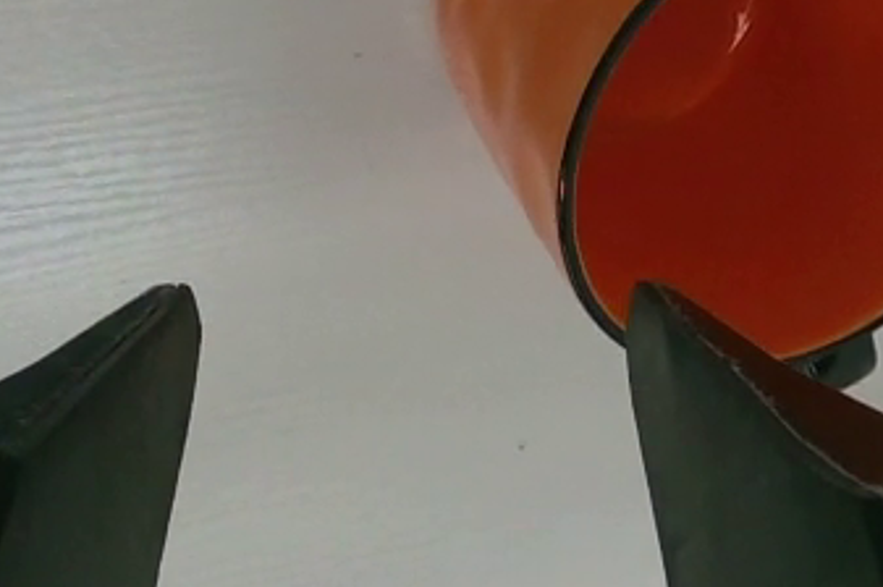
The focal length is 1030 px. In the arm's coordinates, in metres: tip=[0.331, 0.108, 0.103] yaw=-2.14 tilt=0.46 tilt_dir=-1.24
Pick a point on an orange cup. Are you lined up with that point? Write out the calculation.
Orange cup: pixel (750, 56)
Where the gripper would land: (289, 62)
Error right in the picture: about 0.105 m
Error up in the picture: about -0.004 m
Picture right, in the arm's axes = (cos(yaw), sin(yaw)) = (cos(-2.14), sin(-2.14)) = (-0.539, -0.842)
Picture up, in the arm's axes = (-sin(yaw), cos(yaw)) = (0.842, -0.539)
Move = error right * picture right + error up * picture up = 0.105 * (-0.539, -0.842) + (-0.004) * (0.842, -0.539) = (-0.060, -0.086) m
New position = tip + move = (0.331, 0.108) + (-0.060, -0.086) = (0.271, 0.022) m
Length of the move = sqrt((-0.060)^2 + (-0.086)^2) = 0.105 m
Lined up (within 0.02 m)? 0.105 >= 0.02, so no
